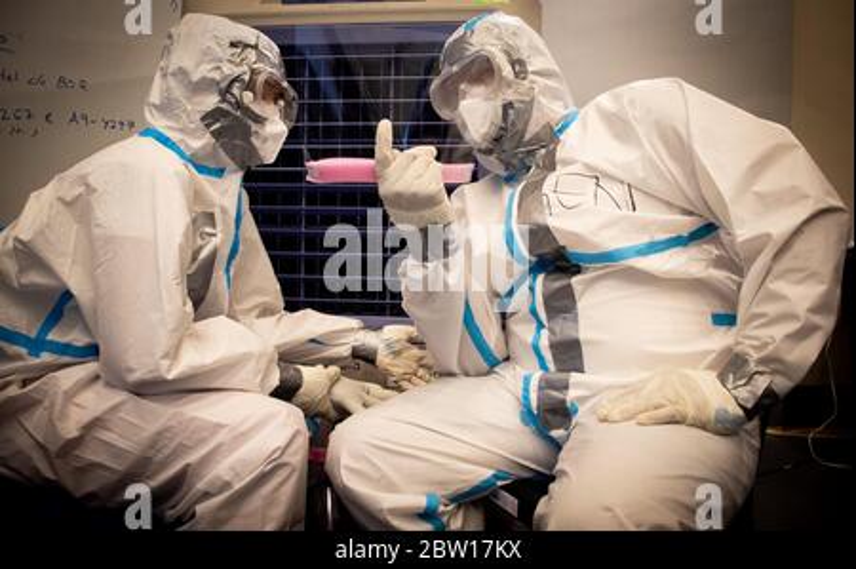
- the white latex glove seen at (676, 402) distance from viewpoint: 1.3m
- the spot at pixel (486, 294) depth from viewpoint: 1.6m
- range the white latex glove seen at (676, 402) to the protective suit hood seen at (516, 88): 0.7m
- the protective suit hood seen at (516, 88) camera range: 1.6m
- distance from the white protective coverall seen at (602, 307) to the spot at pixel (855, 358): 0.5m
- the white protective coverall seen at (602, 307) distance from lens: 1.4m
